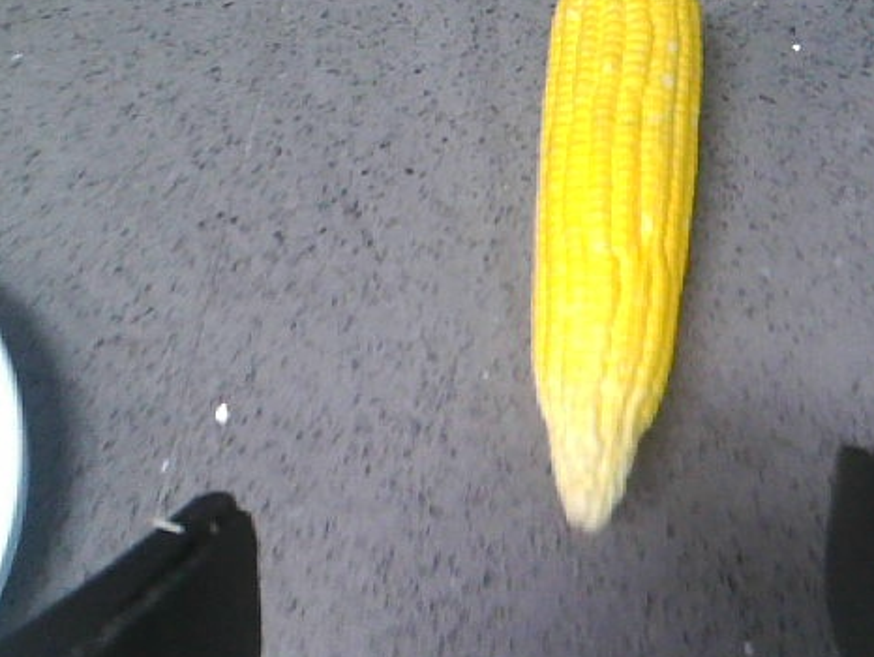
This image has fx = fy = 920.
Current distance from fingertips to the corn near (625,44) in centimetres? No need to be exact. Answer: 21cm
